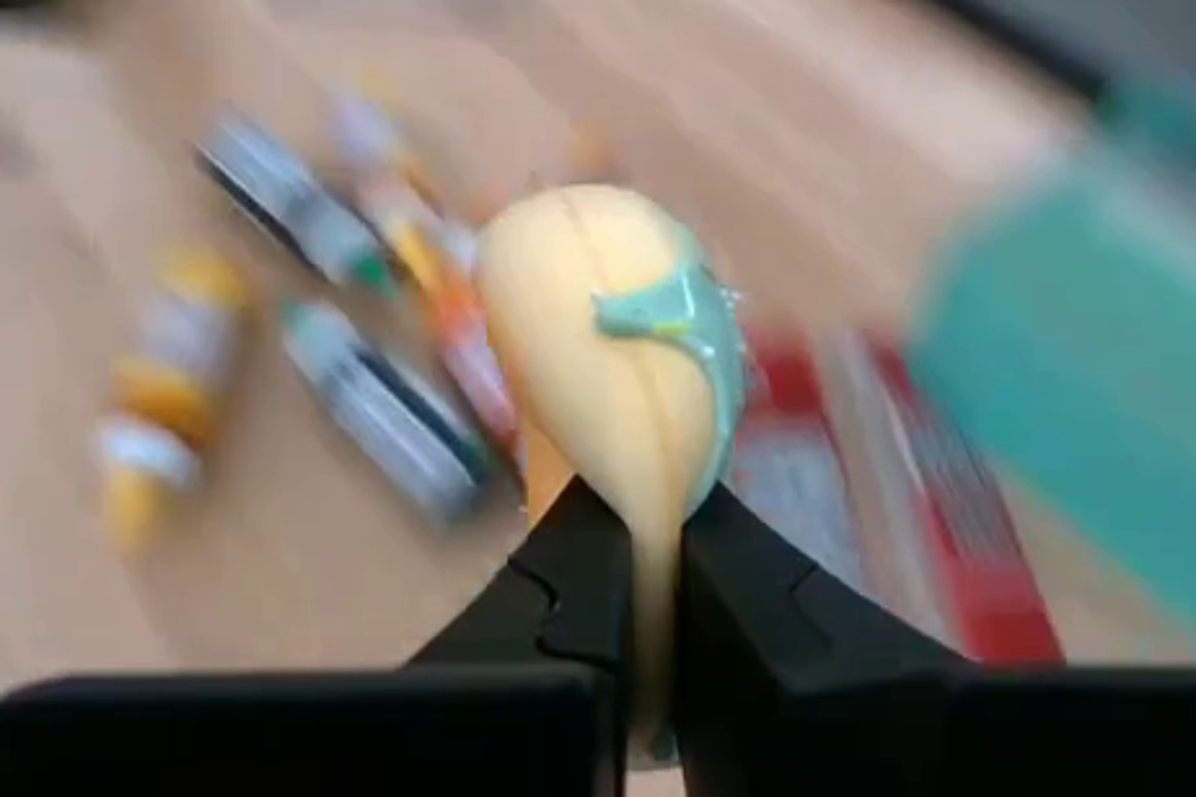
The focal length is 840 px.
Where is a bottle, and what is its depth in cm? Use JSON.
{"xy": [159, 433], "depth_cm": 30.4}
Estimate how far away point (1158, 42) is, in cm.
188.6
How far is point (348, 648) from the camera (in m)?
0.292
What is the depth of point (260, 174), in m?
0.374
